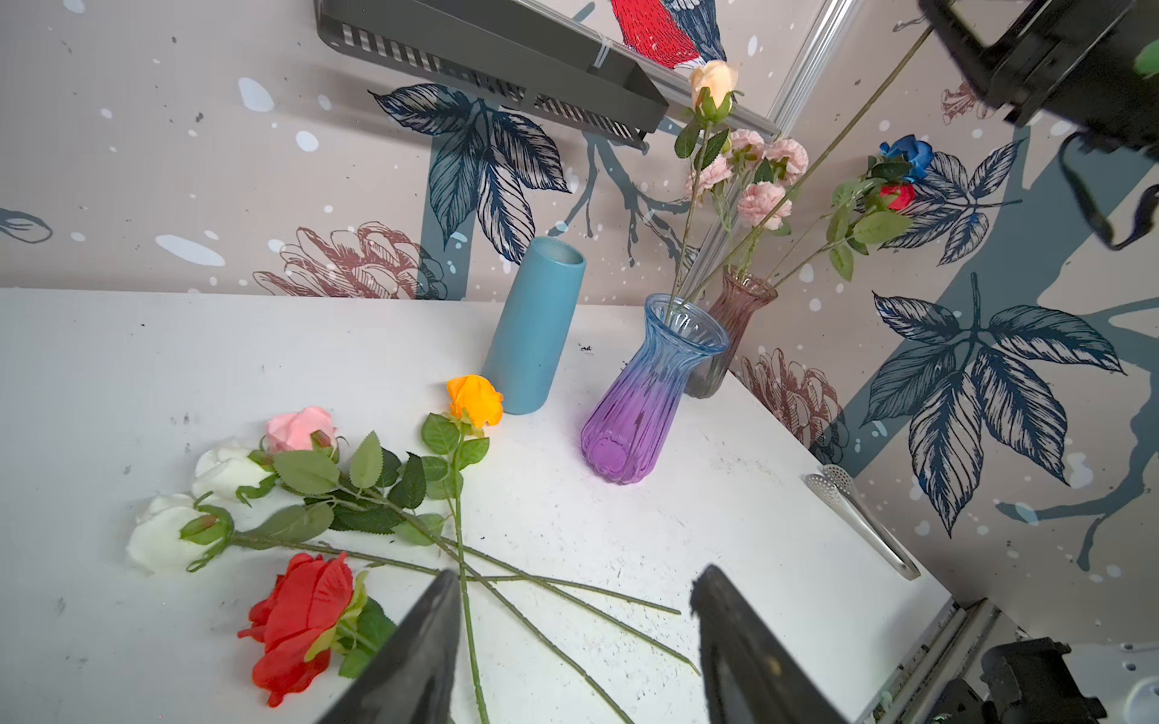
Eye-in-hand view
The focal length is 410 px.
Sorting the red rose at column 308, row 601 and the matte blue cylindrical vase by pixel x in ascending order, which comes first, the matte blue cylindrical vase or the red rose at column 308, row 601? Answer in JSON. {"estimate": "the red rose"}
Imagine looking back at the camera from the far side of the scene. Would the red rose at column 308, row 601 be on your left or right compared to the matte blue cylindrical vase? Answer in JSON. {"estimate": "right"}
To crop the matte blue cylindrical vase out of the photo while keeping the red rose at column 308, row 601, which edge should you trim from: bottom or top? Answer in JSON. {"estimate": "top"}
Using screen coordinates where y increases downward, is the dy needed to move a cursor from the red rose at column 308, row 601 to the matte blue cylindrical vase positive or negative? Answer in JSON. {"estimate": "negative"}
